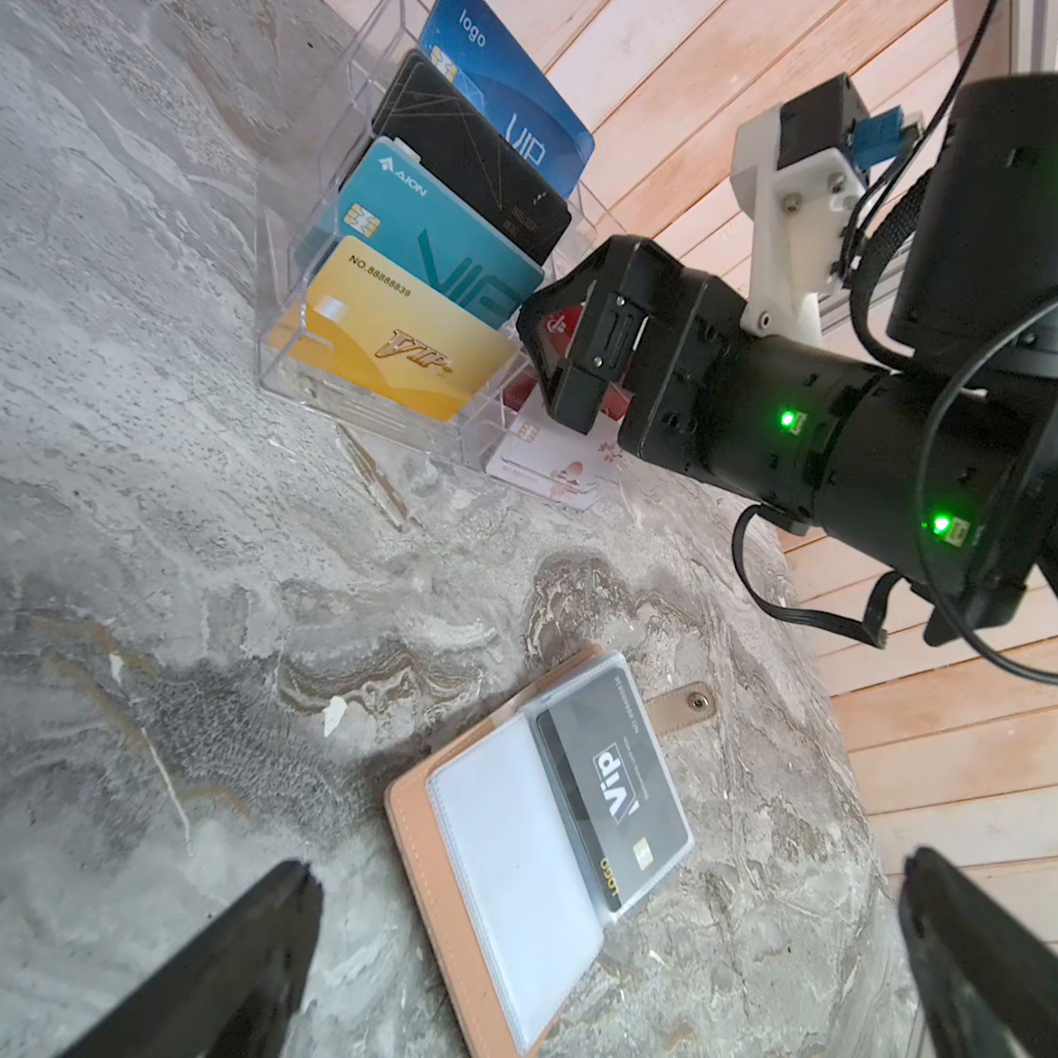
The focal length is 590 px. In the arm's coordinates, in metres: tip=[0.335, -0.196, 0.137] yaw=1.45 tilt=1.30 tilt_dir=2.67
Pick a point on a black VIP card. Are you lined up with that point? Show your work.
Black VIP card: at (613, 789)
Going straight down, the gripper lands at: (221, 958)
Error right in the image ≈ 0.140 m
Error up in the image ≈ 0.069 m
Image right, in the arm's axes = (cos(yaw), sin(yaw)) = (cos(1.45), sin(1.45)) = (0.121, 0.993)
Image up, in the arm's axes = (-sin(yaw), cos(yaw)) = (-0.993, 0.121)
Move = error right × image right + error up × image up = 0.140 × (0.121, 0.993) + 0.069 × (-0.993, 0.121) = (-0.052, 0.147) m
Goal = tip + move = (0.335, -0.196) + (-0.052, 0.147) = (0.283, -0.049) m
Distance to move = √((-0.052)² + 0.147²) = 0.156 m
Lined up (within 0.02 m)? 0.156 ≥ 0.02, so no
